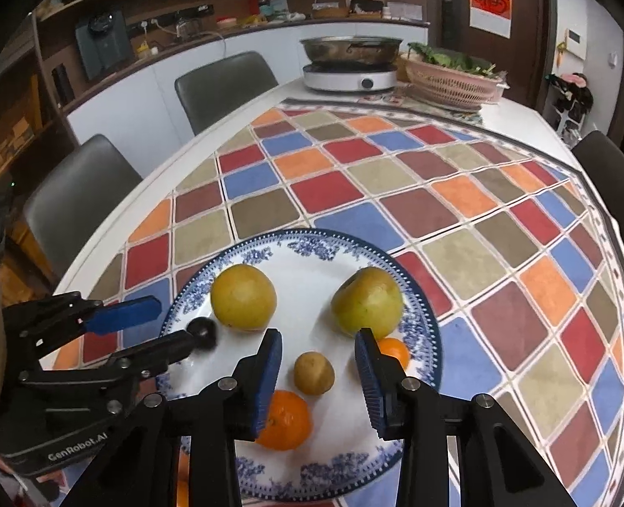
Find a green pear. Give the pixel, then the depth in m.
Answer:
[366,301], 0.149 m

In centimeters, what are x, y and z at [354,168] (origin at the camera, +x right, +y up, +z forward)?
(5.4, 10.9, 31.5)

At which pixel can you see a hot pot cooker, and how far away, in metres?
(349, 70), 0.484 metres

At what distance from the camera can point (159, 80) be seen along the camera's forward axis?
697 millimetres

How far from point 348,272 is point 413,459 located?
0.552ft

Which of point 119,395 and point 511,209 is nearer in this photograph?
point 119,395

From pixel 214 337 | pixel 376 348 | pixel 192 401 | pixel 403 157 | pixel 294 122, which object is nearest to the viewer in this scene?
pixel 192 401

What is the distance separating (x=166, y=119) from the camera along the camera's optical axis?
0.812 metres

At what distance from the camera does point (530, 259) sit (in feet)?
0.651

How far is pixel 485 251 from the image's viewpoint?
212 mm

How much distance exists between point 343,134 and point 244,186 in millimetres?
184

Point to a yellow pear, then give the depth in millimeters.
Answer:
(243, 297), 163 millimeters

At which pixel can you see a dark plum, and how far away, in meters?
(202, 331), 0.167 meters

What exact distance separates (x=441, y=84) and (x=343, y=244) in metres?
0.456

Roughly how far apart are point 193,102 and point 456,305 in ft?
2.551

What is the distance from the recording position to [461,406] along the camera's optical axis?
0.197ft

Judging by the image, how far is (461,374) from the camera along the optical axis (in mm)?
148

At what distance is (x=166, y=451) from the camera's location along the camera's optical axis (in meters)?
0.046

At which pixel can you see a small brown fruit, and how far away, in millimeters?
(314, 371), 140 millimeters

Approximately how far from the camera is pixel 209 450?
4.5 cm

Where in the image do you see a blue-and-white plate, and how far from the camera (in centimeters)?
(338,475), 11.0 centimeters

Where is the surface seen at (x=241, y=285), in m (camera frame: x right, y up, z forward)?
(-0.047, -0.021, 0.166)

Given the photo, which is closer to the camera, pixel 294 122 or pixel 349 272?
pixel 349 272
